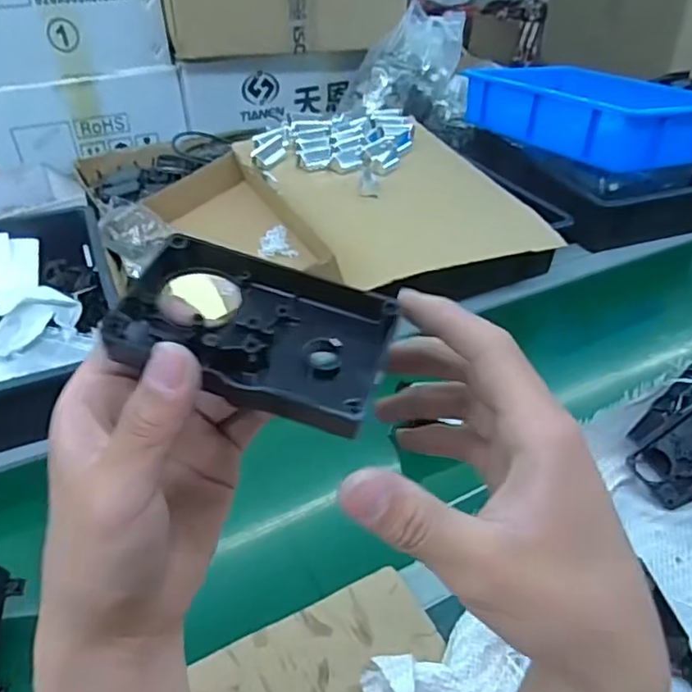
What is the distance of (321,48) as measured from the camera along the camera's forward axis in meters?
1.187

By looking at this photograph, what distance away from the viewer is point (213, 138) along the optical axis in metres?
1.226

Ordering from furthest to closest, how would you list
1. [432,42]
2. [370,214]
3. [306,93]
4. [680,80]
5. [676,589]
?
1. [680,80]
2. [306,93]
3. [432,42]
4. [370,214]
5. [676,589]

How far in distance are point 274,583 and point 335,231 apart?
0.578m

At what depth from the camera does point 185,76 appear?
3.865ft

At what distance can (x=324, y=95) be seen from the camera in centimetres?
131.0

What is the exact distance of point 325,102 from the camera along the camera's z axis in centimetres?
132.2

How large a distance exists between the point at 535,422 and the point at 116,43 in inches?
45.13

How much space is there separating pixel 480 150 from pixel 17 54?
828 mm

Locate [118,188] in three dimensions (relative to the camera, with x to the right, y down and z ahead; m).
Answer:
(-0.395, -0.272, 1.077)

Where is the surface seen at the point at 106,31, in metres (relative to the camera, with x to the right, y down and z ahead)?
(-0.413, -0.544, 1.084)

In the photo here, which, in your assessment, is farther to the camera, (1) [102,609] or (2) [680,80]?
(2) [680,80]

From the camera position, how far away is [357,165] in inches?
38.49

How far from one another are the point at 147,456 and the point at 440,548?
0.105 meters

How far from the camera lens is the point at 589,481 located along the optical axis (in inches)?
8.39

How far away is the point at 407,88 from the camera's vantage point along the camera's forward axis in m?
1.169

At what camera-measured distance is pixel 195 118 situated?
122.7cm

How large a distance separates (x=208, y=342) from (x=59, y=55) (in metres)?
1.085

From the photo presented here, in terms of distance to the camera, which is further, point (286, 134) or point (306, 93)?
point (306, 93)

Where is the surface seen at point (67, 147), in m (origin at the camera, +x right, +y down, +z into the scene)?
(-0.510, -0.362, 1.140)

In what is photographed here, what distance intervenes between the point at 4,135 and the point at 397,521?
116.5cm

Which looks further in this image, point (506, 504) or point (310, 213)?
point (310, 213)

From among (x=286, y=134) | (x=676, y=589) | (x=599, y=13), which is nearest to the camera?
(x=676, y=589)
